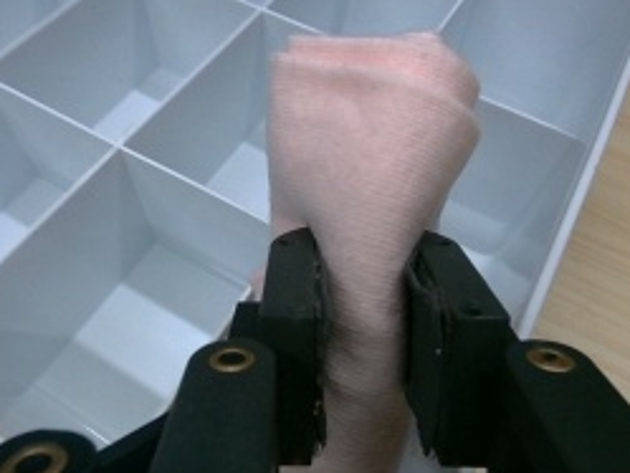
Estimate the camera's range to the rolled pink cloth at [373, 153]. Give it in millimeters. 88 millimeters.
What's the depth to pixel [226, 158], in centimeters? 23.5 centimeters.
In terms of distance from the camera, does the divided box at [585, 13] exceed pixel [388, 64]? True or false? True.
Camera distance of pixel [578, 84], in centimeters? 22.2 centimeters.
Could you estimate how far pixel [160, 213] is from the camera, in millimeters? 187 millimeters.
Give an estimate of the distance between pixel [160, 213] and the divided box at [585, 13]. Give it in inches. 7.0 inches.
